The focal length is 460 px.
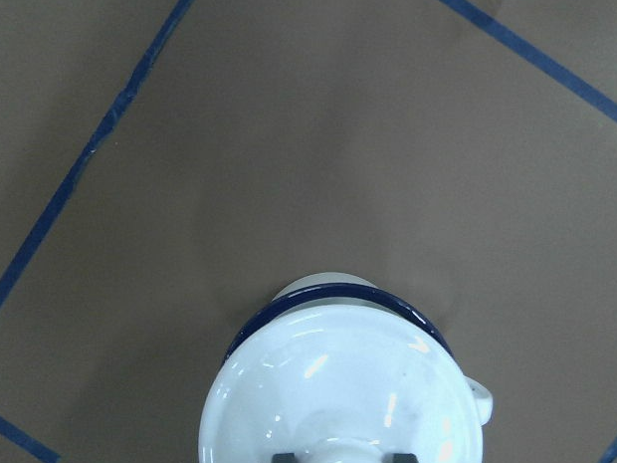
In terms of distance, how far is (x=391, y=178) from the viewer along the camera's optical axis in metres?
0.315

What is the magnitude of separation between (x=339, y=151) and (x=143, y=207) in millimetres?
138

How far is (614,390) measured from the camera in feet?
1.038

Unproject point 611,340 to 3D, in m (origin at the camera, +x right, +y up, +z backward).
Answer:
(0.209, -0.075, -0.316)

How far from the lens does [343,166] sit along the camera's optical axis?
315 mm

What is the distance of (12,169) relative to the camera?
31.4cm

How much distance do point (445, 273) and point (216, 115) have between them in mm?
189

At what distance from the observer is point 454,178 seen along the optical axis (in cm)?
31.5

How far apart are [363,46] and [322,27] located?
1.19 inches

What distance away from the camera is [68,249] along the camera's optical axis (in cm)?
31.5

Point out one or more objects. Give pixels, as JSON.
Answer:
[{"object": "lid", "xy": [340, 399]}]

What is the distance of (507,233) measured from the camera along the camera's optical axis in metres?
0.315

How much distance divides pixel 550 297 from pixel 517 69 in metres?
0.157

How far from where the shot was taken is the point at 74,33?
1.028ft

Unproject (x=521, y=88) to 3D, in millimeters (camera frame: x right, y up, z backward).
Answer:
(145, 97, -313)
